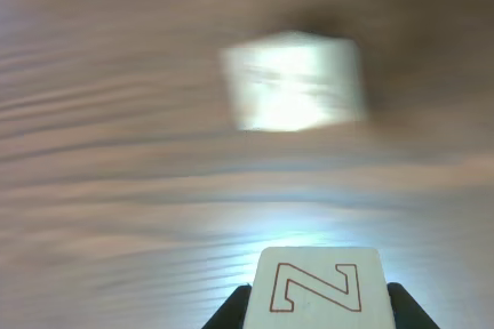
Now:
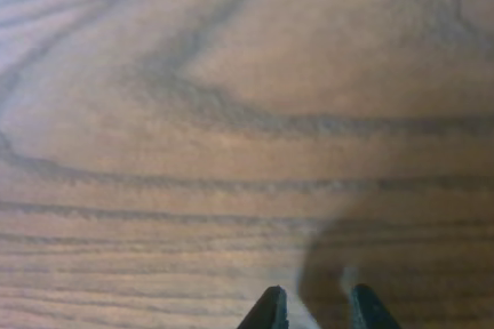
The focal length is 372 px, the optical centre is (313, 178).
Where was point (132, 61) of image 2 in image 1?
out of view
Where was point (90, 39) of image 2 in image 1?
out of view
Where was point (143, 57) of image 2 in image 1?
out of view
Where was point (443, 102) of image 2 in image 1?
out of view
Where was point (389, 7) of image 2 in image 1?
out of view
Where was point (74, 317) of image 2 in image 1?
out of view
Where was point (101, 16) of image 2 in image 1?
out of view
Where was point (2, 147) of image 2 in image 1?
out of view
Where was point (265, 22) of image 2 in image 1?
out of view
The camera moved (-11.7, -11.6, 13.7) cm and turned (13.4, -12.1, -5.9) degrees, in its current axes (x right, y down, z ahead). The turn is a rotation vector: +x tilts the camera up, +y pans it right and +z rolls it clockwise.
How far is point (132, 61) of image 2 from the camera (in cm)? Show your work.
In image 1: out of view, so can't triangulate
Depth: about 14.3 cm
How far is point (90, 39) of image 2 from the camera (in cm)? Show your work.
In image 1: out of view, so can't triangulate
Depth: about 15.4 cm
